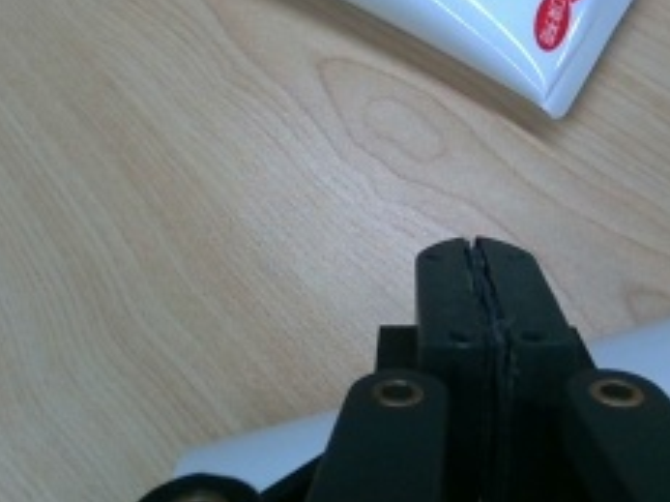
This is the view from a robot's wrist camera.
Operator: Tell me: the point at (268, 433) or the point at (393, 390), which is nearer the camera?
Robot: The point at (393, 390).
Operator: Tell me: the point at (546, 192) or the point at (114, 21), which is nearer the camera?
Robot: The point at (546, 192).
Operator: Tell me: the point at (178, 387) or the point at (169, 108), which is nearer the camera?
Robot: The point at (178, 387).
